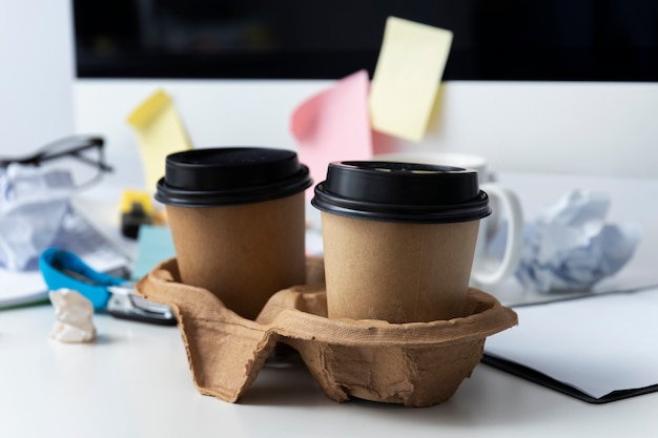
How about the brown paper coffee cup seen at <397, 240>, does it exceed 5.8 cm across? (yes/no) Yes
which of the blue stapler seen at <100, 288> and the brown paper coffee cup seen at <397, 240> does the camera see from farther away blue stapler
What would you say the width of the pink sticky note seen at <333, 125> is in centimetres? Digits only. 6.2
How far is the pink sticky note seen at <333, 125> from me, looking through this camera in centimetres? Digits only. 95.2
